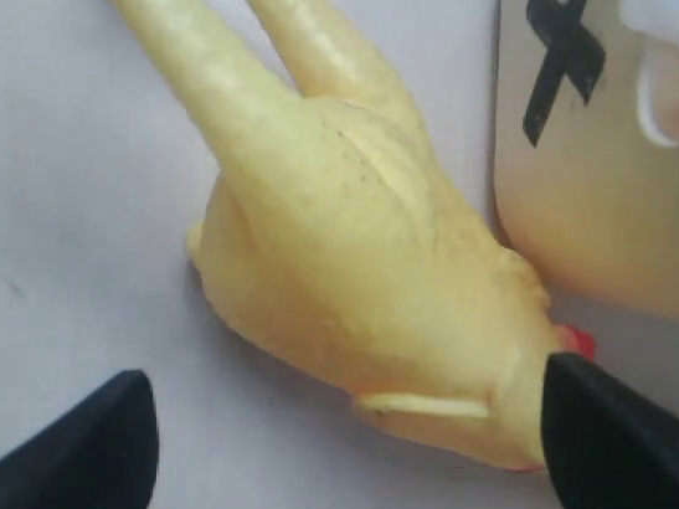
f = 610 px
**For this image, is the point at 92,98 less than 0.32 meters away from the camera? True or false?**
true

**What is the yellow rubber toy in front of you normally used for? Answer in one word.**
Play

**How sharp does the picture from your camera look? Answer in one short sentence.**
The picture looks rather soft and slightly blurry, with little fine detail.

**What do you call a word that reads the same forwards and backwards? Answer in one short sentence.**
A word that reads the same in both directions is called a palindrome.

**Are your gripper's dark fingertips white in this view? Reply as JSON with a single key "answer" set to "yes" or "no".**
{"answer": "no"}

